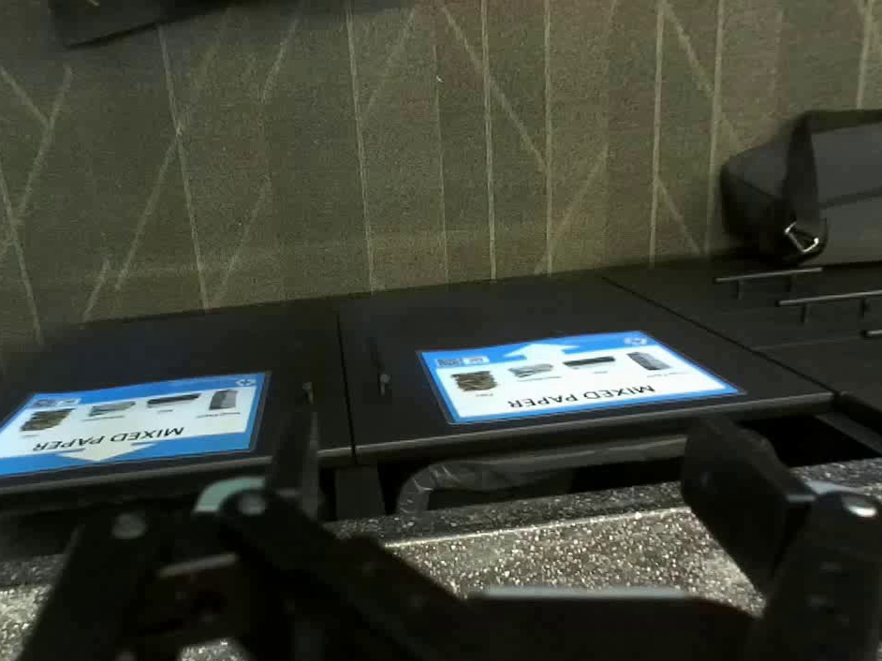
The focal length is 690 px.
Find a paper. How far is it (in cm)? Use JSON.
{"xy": [580, 373], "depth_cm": 73.4}
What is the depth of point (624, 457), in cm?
61.7
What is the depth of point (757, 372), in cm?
69.2
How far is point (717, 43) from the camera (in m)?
1.171
